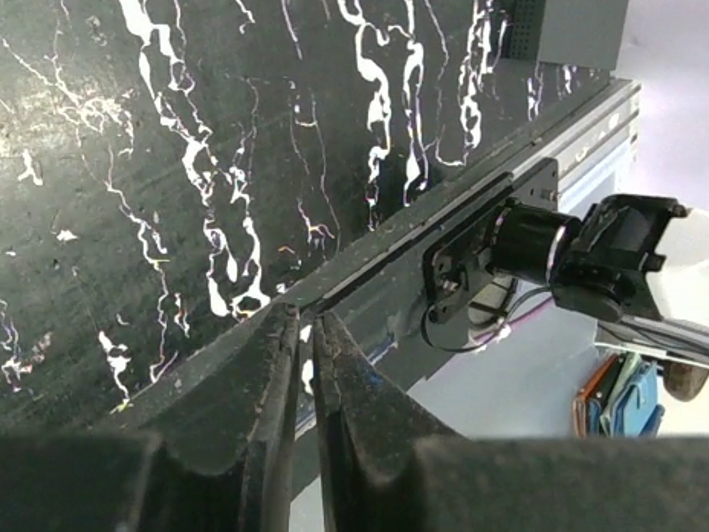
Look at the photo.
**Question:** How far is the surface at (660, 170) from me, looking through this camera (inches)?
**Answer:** Its depth is about 30.0 in.

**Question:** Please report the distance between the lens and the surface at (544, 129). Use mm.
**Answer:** Roughly 607 mm from the viewpoint.

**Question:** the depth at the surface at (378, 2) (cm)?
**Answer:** About 39.5 cm from the camera.

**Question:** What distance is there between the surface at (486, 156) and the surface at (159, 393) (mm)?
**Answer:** Somewhere around 324 mm.

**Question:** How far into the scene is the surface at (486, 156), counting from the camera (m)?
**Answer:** The camera is 0.540 m from the surface at (486, 156).

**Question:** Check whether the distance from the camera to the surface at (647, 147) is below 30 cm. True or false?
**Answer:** False

